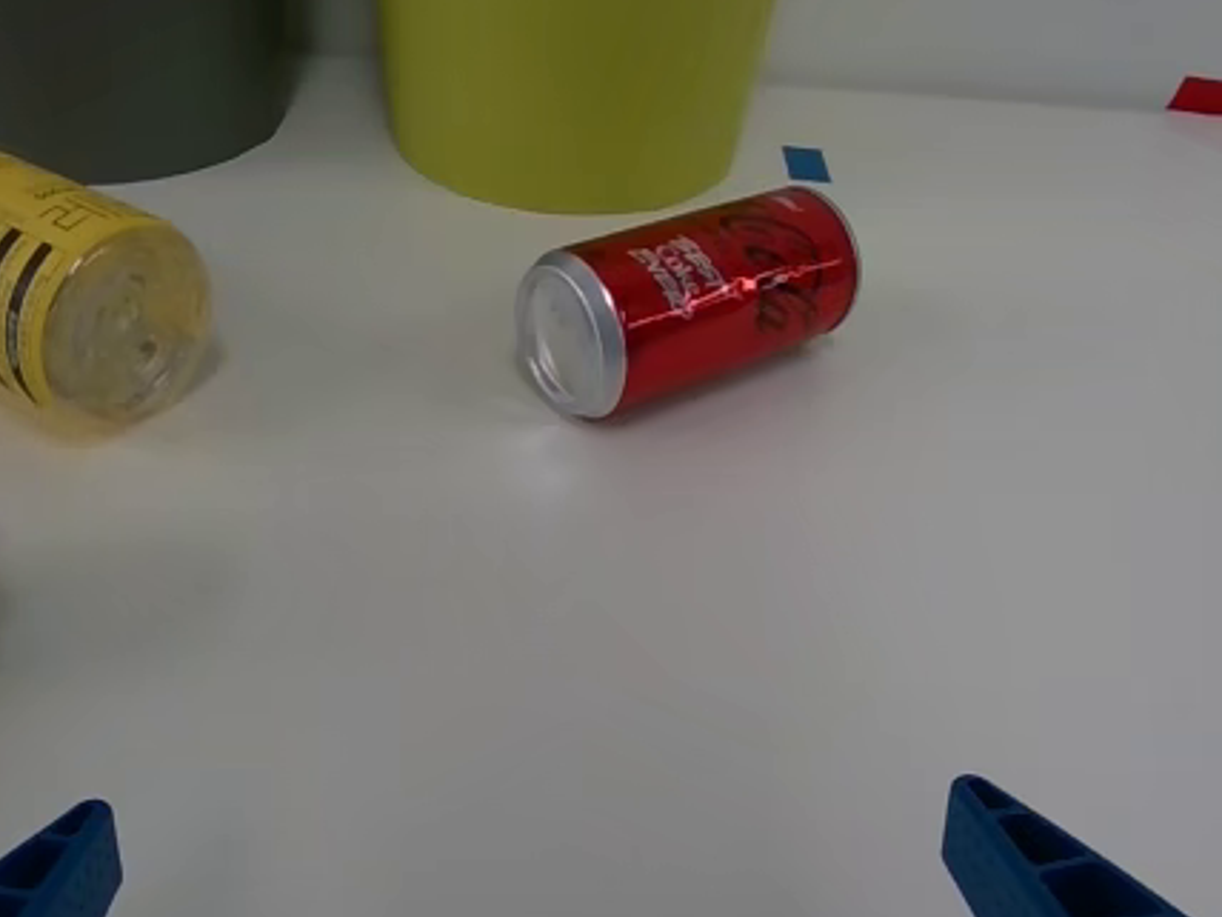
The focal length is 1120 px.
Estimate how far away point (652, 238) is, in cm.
34.0
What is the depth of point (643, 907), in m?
0.227
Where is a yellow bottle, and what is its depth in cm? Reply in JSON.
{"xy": [44, 287], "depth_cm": 29.3}
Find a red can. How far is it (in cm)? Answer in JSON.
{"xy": [629, 318], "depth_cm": 32.0}
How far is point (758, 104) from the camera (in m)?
0.574
